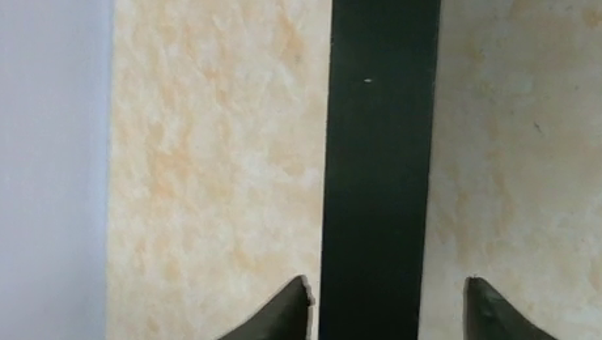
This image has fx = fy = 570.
Can you tell if point [347, 294] is closer to the camera than point [600, 234]?
[1] Yes
[2] No
1
How far is point [305, 273] beyond point [484, 28] as seen from the camera?
[1] 0.111 meters
[2] 0.059 meters
1
Is point [418, 79] in excess of 0.06 meters from the lens?
[1] No
[2] Yes
2
what depth is point [456, 92] at
[1] 0.105 meters
[2] 0.381 meters
[3] 0.200 meters
2
Quick sanity check: point [395, 34] more than 0.05 meters out from the camera?
[1] Yes
[2] No
1
Distance of point [456, 92] relative to point [347, 294]?
[1] 0.291 meters
[2] 1.037 meters
[3] 0.549 meters
1
Estimate the true distance between point [305, 273] and point [395, 34].
[1] 0.374 meters
[2] 0.246 meters
[3] 0.567 meters
[4] 0.861 meters
1
